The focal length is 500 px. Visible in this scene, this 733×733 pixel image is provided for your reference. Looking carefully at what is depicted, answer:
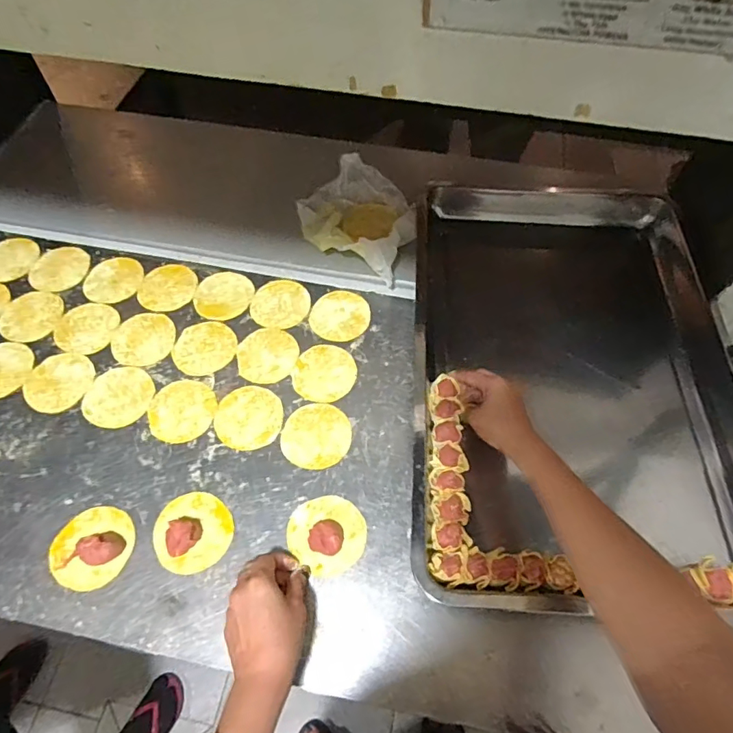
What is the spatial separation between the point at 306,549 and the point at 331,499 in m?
0.060

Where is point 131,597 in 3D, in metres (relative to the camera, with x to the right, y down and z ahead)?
(-0.237, 0.233, 0.501)

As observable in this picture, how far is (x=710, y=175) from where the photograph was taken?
2.026 feet

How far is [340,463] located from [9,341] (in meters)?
0.471

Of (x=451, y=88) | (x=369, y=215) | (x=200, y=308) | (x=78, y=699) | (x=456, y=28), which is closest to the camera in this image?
(x=456, y=28)

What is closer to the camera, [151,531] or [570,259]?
[151,531]

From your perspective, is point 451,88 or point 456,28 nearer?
point 456,28

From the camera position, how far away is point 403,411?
0.613m

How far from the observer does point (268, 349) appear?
0.658 meters

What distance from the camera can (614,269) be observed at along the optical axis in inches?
29.94

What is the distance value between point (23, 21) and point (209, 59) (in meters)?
0.192

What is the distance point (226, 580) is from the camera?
514 mm

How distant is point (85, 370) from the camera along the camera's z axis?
639 millimetres

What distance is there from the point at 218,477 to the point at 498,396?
328 millimetres

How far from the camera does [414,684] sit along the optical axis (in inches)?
18.82

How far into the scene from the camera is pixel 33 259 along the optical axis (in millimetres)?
731

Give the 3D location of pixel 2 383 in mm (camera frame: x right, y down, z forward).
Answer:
(-460, 21, 626)

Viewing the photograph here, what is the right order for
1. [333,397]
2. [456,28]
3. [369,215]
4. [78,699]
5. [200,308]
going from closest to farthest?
[456,28]
[333,397]
[200,308]
[369,215]
[78,699]

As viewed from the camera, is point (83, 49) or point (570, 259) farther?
point (570, 259)

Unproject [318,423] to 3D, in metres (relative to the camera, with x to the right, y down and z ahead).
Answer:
(-0.059, 0.069, 0.604)

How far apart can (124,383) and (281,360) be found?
199mm

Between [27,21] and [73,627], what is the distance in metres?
0.621

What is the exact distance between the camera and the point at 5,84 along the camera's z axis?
0.840 meters
